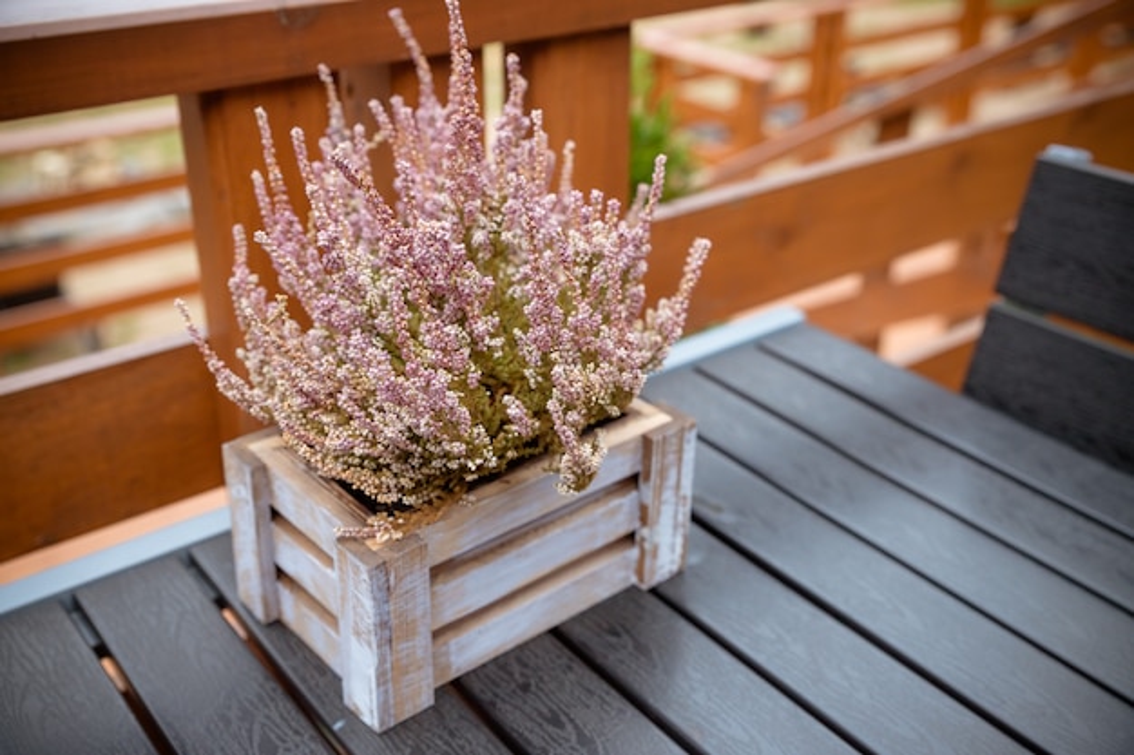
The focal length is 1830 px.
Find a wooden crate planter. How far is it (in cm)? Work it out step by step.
Pixel: (453, 560)
Edges: (243, 596), (689, 513)
Size in pixels = sqrt((689 - 243)^2 + (596 - 513)^2) = 454 px
Physical size: about 25.0 cm
Distance = focal length * physical size / size in pixels = 1830 * 25.0 / 454 = 100.8 cm
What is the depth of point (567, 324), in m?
0.951
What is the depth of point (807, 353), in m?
1.382
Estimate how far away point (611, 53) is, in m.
1.262
